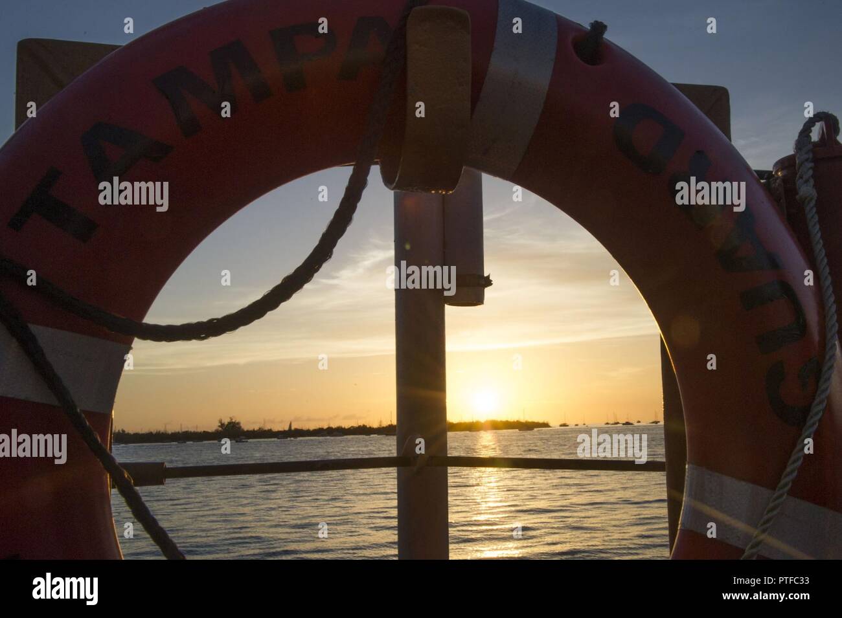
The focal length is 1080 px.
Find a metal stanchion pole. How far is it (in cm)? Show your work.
Position in the image: (420, 378)
Edge pixels: (418, 194), (423, 558)
Span in the image = √((423 - 418)² + (558 - 194)²) = 364 px
Actual span ≈ 38.2 cm
Depth = focal length × actual span / span in the image = 1080 × 38.2 / 364 = 113.3 cm
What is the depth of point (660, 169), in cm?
84.9
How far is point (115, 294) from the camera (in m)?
0.801
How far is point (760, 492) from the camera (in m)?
0.833
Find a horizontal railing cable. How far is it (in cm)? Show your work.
Position in the image: (370, 463)
Edge pixels: (126, 468), (661, 463)
Span in the image = √((661 - 126)² + (468 - 463)²) = 535 px
Actual span ≈ 50.9 cm
Depth = focal length × actual span / span in the image = 1080 × 50.9 / 535 = 102.8 cm
